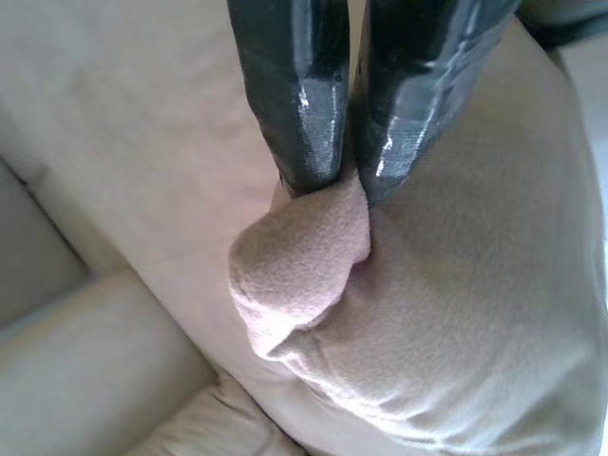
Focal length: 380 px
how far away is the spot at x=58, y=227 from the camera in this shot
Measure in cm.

The spot at x=58, y=227 sits 103.2 cm from the camera.

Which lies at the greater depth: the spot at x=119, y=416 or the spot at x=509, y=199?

From the camera's viewpoint, the farther of the spot at x=119, y=416 and the spot at x=509, y=199 is the spot at x=119, y=416.

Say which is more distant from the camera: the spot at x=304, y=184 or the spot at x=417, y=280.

Ranking the spot at x=304, y=184 and the spot at x=417, y=280 by depth, the farther comes out as the spot at x=417, y=280.

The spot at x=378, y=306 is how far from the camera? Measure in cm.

The image puts the spot at x=378, y=306 at a depth of 10.0 cm.

